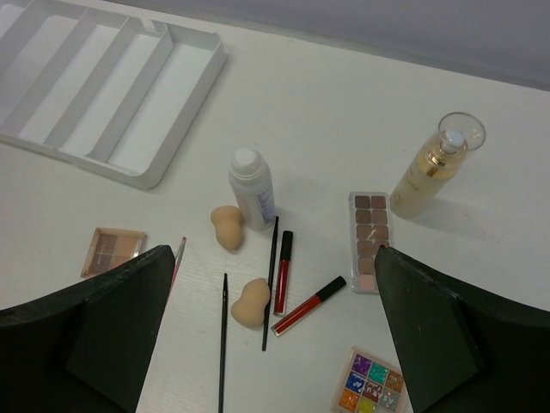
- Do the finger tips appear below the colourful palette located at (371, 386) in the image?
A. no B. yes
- A.
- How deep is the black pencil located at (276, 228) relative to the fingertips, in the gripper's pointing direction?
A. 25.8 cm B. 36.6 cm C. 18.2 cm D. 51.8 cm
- C.
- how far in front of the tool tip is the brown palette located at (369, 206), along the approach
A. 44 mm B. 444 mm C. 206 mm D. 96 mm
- C.
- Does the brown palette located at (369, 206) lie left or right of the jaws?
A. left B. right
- B.
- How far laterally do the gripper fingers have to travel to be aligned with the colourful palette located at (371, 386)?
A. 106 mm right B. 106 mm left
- A.
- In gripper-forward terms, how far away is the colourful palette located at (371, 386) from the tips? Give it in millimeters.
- 7 mm.
